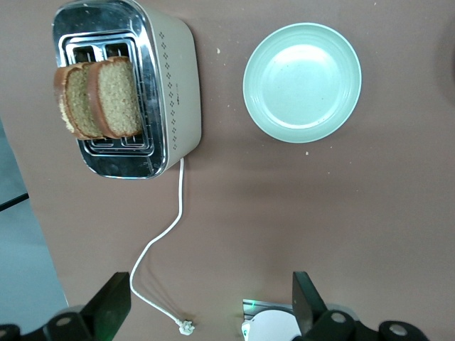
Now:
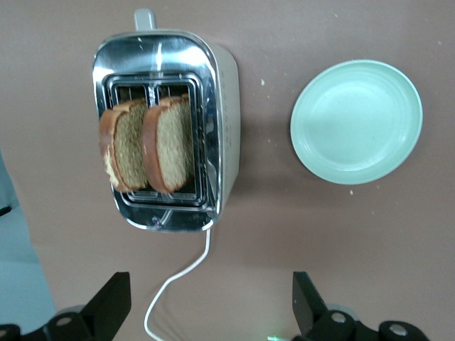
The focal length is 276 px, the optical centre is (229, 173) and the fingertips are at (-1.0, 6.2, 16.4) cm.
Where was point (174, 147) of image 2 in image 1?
[120, 99]
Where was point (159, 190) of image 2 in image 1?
[106, 134]
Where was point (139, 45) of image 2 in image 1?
[86, 10]
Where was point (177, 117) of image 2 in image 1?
[122, 73]
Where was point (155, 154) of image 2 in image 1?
[97, 100]
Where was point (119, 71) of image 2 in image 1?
[71, 34]
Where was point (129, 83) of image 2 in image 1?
[82, 45]
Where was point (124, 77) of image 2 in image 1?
[77, 39]
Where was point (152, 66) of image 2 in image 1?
[97, 28]
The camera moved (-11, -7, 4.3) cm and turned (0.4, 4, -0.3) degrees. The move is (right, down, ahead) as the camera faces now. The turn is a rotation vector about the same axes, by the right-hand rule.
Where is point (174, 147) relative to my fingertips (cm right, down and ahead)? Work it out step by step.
Same point in image 1: (120, 99)
Lens distortion: small
Without the rotation = (120, 99) rotated by (-0.4, -4, 0.3) degrees = (98, 98)
Disparity in x = 98 - 174 = -76 px
Pixels from centre = 98 - 229 = -131 px
Depth = (focal length * move right - pixels from centre * move ahead) / disparity = (276 * (-11) - (-131) * 4.3) / (-76) = (-3036 - (-563.3)) / (-76) = -2472.7 / (-76) = 32.5 cm
Right of the camera = (x - centre x) * depth / focal length = (174 - 229) * 32.5 / 276 = -6.5 cm
Down from the camera = (y - centre y) * depth / focal length = (147 - 173) * 32.5 / 276 = -3.1 cm
From the fingertips = (right, down, depth) - fingertips = (-6.5, -3.1, 32.5) - (-1.0, 6.2, 16.4) = (-5.5, -9.3, 16.1) cm
Would closing now pinch that exact spot? no
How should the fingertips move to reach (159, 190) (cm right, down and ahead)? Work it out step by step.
Same point in image 1: (106, 134)
Lens distortion: small
Without the rotation = (106, 134) rotated by (-0.4, -4, 0.3) degrees = (82, 134)
Disparity in x = 82 - 159 = -77 px
Pixels from centre = 82 - 229 = -147 px
Depth = (focal length * move right - pixels from centre * move ahead) / disparity = (276 * (-11) - (-147) * 4.3) / (-77) = (-3036 - (-632.1)) / (-77) = -2403.9 / (-77) = 31.2 cm
Right of the camera = (x - centre x) * depth / focal length = (159 - 229) * 31.2 / 276 = -7.9 cm
Down from the camera = (y - centre y) * depth / focal length = (190 - 173) * 31.2 / 276 = 1.9 cm
From the fingertips = (right, down, depth) - fingertips = (-7.9, 1.9, 31.2) - (-1.0, 6.2, 16.4) = (-6.9, -4.3, 14.8) cm
Would closing now pinch that exact spot? no
